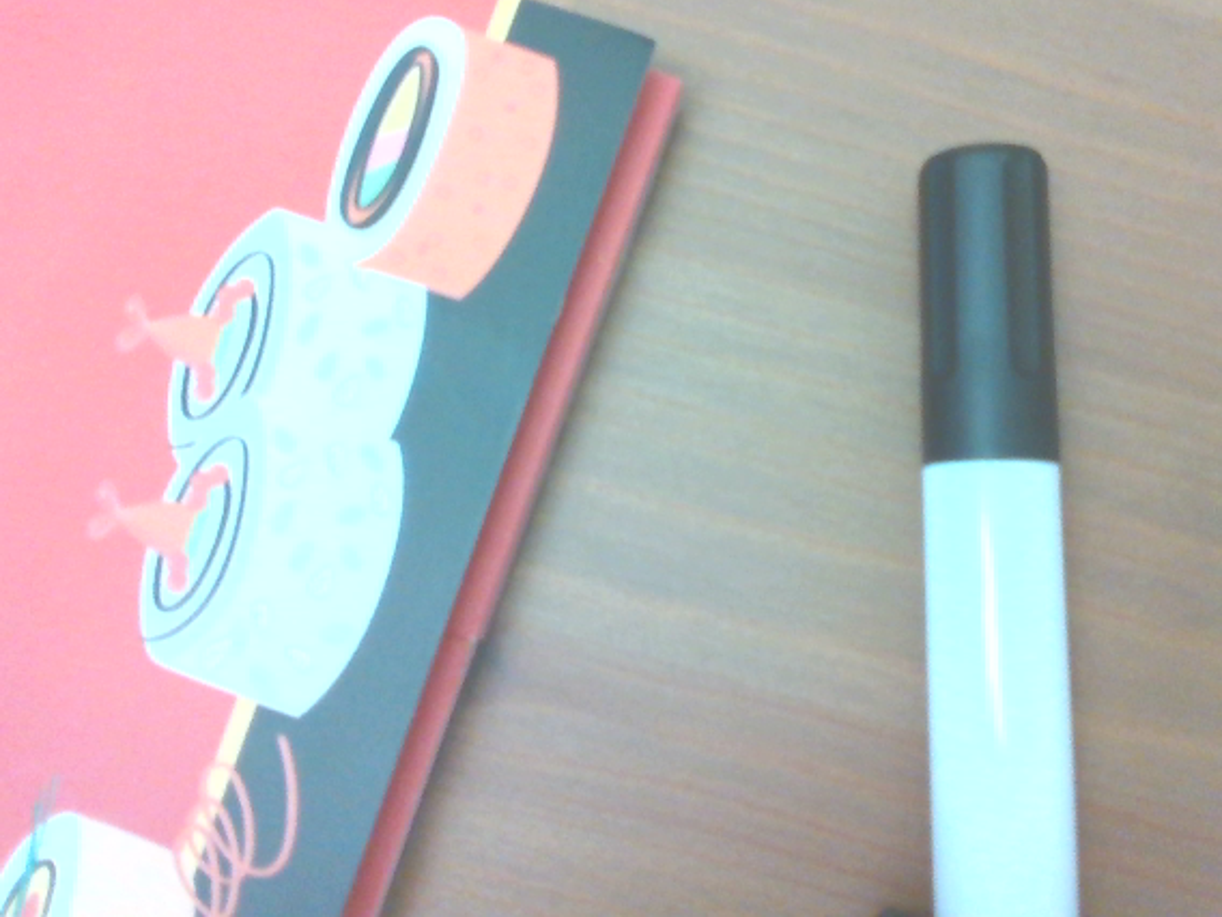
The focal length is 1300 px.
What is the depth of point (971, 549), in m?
0.132
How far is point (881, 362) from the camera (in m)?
0.153
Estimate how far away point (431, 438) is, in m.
0.138
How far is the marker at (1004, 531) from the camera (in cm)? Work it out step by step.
Actual span ≈ 1.4 cm
Opposite edges: (925, 534), (1061, 529)
Span in pixels = √((1061 - 925)² + (534 - 529)²) = 136 px
Depth = focal length · actual span / span in pixels = 1300 · 1.4 / 136 = 13.4 cm
